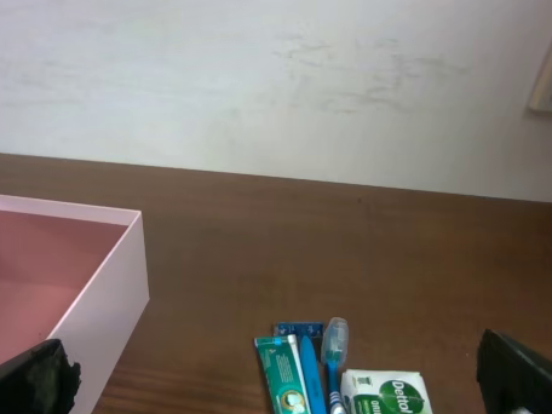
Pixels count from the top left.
To slide the toothpaste tube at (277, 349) toward the green Dettol soap pack, which way should I push it, left or right, from the camera's view? Return JSON.
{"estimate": "right"}
If the camera image is displayed rotated a half-turn, which side, left or right, would the toothpaste tube be on relative to the green Dettol soap pack? Return JSON.
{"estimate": "right"}
